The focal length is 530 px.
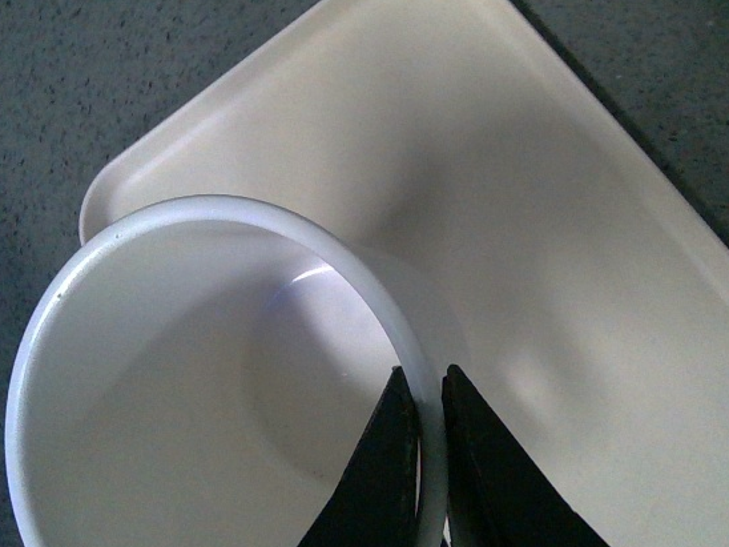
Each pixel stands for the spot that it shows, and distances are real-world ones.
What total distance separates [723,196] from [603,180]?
0.046 meters

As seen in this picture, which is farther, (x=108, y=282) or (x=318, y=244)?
(x=108, y=282)

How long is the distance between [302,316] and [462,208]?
8.8 cm

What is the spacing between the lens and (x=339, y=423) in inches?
6.90

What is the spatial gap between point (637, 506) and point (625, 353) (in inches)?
2.24

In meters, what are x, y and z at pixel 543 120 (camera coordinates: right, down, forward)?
(0.077, -0.066, 0.222)

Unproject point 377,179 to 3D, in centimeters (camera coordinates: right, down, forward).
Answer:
(0.6, -4.2, 23.4)

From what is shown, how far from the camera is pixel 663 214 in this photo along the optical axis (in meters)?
0.206

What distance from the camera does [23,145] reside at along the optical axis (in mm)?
275

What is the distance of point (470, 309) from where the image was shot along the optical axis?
21.7 cm

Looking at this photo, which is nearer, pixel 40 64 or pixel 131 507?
pixel 131 507

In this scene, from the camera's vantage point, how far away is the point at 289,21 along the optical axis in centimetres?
25.5

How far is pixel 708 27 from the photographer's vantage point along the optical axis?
21.5 centimetres

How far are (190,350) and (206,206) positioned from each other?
0.073m

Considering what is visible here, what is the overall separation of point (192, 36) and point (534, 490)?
0.881ft

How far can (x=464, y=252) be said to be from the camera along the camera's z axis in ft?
0.726

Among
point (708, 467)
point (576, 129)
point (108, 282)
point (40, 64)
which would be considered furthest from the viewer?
point (40, 64)

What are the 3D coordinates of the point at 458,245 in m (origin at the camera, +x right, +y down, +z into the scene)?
(0.040, -0.012, 0.222)

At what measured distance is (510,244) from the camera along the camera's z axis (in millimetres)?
218

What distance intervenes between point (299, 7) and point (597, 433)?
9.16 inches

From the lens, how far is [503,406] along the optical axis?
209 mm

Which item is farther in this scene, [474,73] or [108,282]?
[474,73]

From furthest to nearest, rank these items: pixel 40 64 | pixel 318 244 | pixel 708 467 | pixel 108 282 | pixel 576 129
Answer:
pixel 40 64 → pixel 576 129 → pixel 708 467 → pixel 108 282 → pixel 318 244
